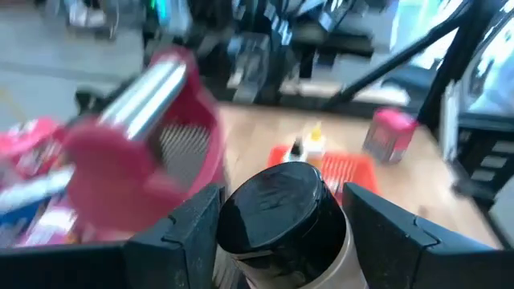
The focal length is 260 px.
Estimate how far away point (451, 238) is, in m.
0.061
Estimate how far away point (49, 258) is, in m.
0.036
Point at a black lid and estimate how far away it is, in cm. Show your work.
Pixel: (268, 207)
Opposite edges: (219, 242), (318, 172)
Span in the image = √((318 - 219)² + (242 - 172)²) = 121 px
Real span ≈ 4.2 cm
Depth = focal length · real span / span in the image = 260 · 4.2 / 121 = 9.0 cm
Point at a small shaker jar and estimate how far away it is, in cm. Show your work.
Pixel: (393, 125)
Opposite edges: (379, 160), (398, 111)
Span in the image = √((398 - 379)² + (160 - 111)²) = 53 px
Real span ≈ 9.3 cm
Depth = focal length · real span / span in the image = 260 · 9.3 / 53 = 45.6 cm
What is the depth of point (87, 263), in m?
0.036
